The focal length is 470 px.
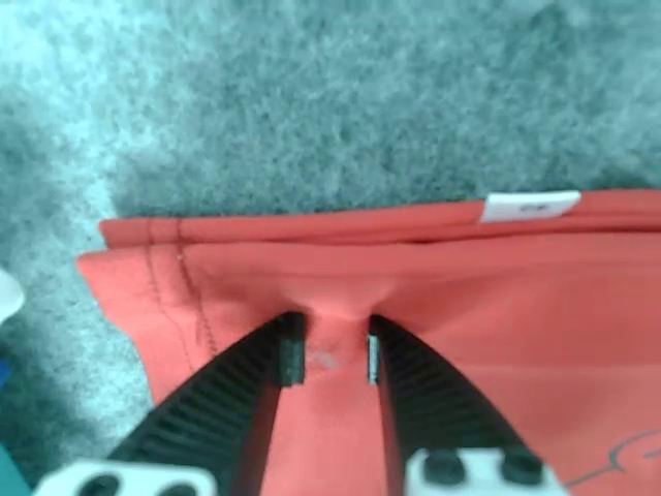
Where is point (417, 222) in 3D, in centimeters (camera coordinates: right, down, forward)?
(2.1, -0.6, 10.8)

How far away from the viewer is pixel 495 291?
115mm

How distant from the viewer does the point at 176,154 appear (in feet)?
0.344

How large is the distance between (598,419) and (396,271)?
0.254ft

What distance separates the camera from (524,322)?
4.71 inches

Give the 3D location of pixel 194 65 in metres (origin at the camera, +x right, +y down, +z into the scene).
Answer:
(-0.027, -0.038, 0.096)

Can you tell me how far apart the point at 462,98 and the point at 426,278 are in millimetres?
42

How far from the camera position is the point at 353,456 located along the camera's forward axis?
15.0 cm

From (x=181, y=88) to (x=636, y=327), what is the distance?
0.123m

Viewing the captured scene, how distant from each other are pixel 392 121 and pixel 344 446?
10.1 centimetres

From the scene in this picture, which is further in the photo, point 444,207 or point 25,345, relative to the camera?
point 25,345

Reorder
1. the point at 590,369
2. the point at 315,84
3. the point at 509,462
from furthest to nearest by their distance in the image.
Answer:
1. the point at 590,369
2. the point at 315,84
3. the point at 509,462

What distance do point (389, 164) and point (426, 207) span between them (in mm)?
13

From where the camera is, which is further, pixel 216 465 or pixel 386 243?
pixel 386 243

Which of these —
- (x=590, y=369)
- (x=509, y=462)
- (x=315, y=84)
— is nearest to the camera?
(x=509, y=462)

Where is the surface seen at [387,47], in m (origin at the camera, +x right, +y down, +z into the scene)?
(0.012, -0.041, 0.096)

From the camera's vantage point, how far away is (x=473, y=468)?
7.7 centimetres

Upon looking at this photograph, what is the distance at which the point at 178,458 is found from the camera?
82 millimetres

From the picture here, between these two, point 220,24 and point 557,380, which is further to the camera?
point 557,380

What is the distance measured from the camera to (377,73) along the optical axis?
0.323 feet

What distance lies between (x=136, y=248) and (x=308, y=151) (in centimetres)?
4.6

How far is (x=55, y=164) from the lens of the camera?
10.4 cm

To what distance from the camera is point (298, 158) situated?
10.7 centimetres
